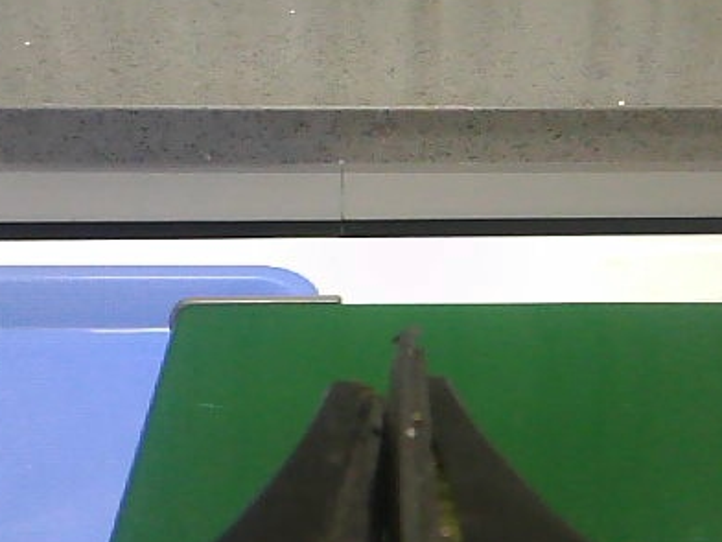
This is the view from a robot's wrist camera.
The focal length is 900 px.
### How far away from the viewer does the spot at (x=111, y=282) sit? Tell me briefly.
Somewhere near 50.7cm.

### the depth at the spot at (x=232, y=238)? Tell me briefly.
Roughly 60.2cm from the viewpoint.

### How far is the belt located at (x=623, y=402) from where the picture was taken? Tell me briefly.
Estimated at 36.9cm.

### Report the point-to-point distance between the belt located at (x=623, y=402) and the spot at (x=2, y=463). Answer in a sentence.
They're about 28.5cm apart.

### Taking the spot at (x=2, y=463) as the reference, how far behind it is the spot at (x=43, y=270) in depth? Tell me briefly.
Close to 7.8cm.

### The spot at (x=468, y=15) vs the spot at (x=700, y=371): how much deeper into the scene is the first? Tell me briefly.
Looks like 31.3cm.

